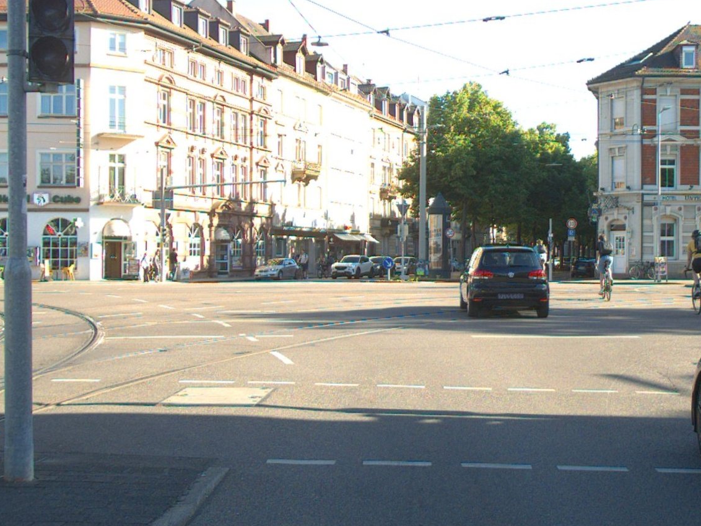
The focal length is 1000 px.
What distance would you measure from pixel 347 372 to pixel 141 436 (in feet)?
14.0

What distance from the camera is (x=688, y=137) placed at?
56.4 meters

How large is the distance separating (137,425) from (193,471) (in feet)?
4.98

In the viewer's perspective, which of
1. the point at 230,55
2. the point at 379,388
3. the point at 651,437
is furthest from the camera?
the point at 230,55

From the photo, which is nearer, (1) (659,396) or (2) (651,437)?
(2) (651,437)

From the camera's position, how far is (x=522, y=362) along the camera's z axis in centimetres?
1302

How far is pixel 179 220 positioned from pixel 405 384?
5457cm

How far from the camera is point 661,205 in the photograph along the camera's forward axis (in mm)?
56522

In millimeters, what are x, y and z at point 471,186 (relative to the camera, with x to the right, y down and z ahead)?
(8315, -5025, 68168)

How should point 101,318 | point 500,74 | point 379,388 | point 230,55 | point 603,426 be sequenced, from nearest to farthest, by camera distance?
point 603,426, point 379,388, point 101,318, point 500,74, point 230,55

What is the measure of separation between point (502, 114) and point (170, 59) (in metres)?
22.7

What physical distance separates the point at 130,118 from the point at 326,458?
179 ft

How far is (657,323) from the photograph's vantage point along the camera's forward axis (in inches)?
763

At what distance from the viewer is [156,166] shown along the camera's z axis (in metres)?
61.6

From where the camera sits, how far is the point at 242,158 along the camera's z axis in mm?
72763

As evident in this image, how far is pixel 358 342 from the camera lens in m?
15.3

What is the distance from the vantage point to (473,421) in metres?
8.63

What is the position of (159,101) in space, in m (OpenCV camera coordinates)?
(-11.61, -9.38, 62.09)

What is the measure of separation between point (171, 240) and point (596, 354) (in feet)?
170

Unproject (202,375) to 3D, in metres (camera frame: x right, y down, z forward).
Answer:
(-1.67, 1.21, 11.51)

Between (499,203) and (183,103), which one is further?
(499,203)

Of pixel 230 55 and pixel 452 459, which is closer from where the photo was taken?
pixel 452 459

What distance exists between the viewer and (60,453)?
23.8 ft
